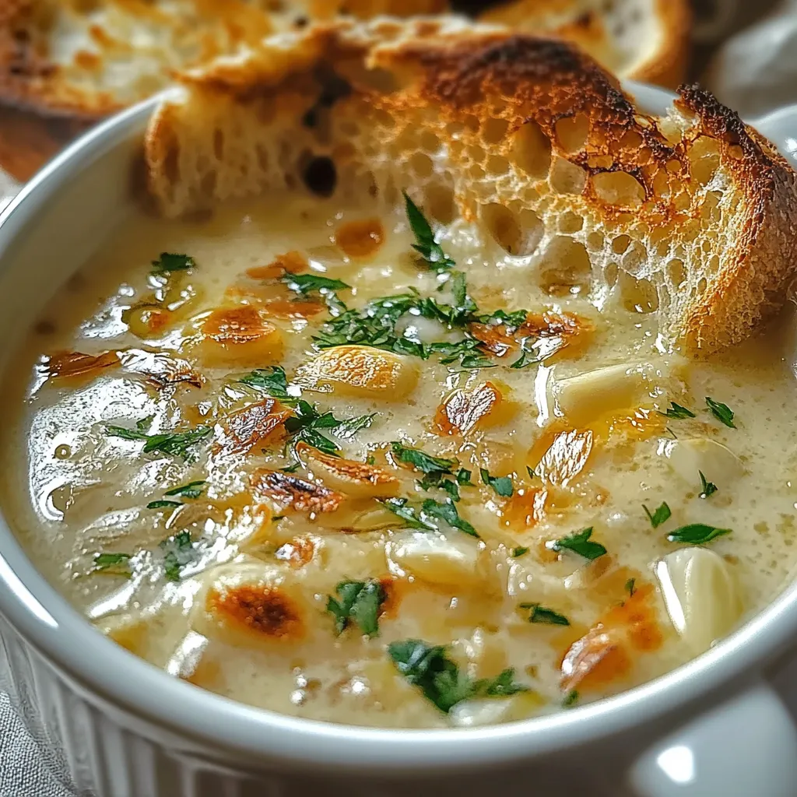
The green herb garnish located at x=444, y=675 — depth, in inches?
8.5 in
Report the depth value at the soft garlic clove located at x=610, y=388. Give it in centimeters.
24.9 cm
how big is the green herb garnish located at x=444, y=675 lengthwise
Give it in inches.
0.7 in
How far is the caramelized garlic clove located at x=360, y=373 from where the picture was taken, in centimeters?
25.3 cm
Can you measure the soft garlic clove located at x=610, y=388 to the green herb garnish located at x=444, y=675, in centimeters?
5.7 cm
